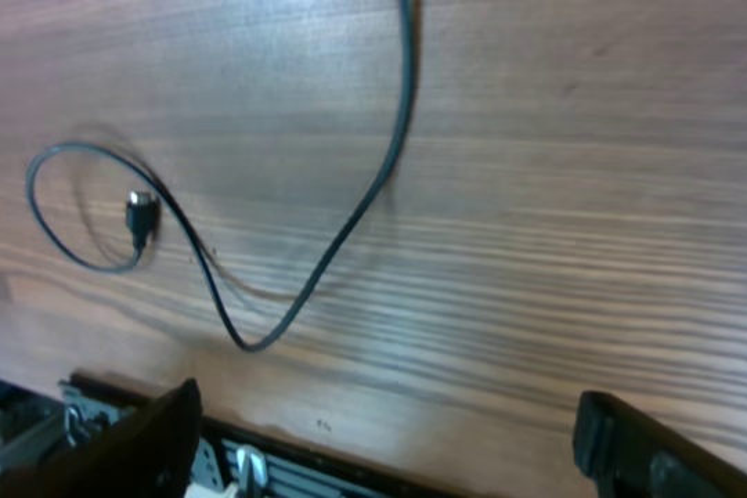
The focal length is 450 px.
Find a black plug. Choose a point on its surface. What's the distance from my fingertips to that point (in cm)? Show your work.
Where the fingertips would meet: at (392, 412), depth ≈ 9.5 cm
Black plug: at (141, 209), depth ≈ 35.2 cm
Ahead = object depth - fingertip depth = 35.2 - 9.5 = 25.7 cm
Right of the fingertips ≈ -19.9 cm
Down from the fingertips ≈ -6.5 cm
Straight-line distance = √(ahead² + right² + down²) = √(25.7² + (-19.9)² + (-6.5)²) = 33.1 cm
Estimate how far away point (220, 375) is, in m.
0.408
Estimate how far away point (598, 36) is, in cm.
19.9
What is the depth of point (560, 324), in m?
0.256
